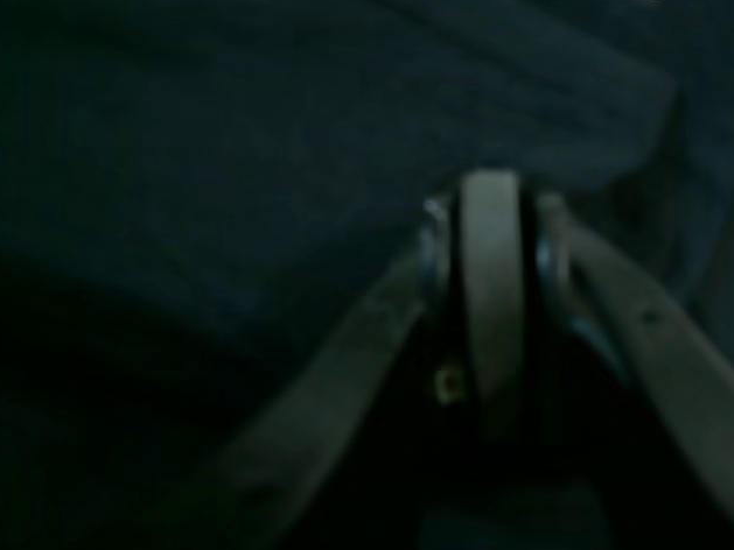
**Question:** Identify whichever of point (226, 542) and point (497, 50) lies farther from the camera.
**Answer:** point (497, 50)

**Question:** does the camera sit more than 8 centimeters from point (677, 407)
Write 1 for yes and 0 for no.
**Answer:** 0

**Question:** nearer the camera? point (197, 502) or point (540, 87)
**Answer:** point (197, 502)

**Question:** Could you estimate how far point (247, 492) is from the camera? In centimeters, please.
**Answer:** approximately 6.1 centimeters

